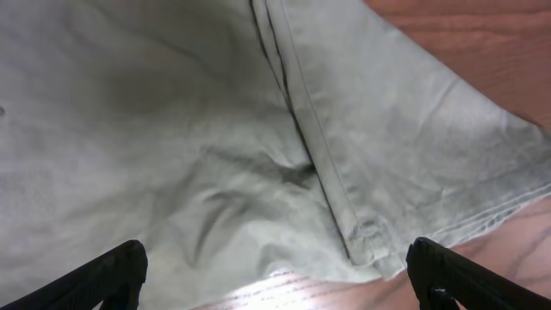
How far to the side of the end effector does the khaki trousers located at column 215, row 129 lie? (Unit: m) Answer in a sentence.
For the fingers to line up with the khaki trousers located at column 215, row 129, the hand should shift 0.042 meters to the left.
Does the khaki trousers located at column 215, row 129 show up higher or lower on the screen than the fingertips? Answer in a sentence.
The khaki trousers located at column 215, row 129 is higher in the shot.
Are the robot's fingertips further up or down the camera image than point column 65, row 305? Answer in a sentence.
In the camera image, the robot's fingertips appear further up.
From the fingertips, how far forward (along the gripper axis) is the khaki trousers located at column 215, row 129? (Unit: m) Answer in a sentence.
Projected onto the approach axis, the distance from the fingertips to the khaki trousers located at column 215, row 129 comes to 0.107 meters.
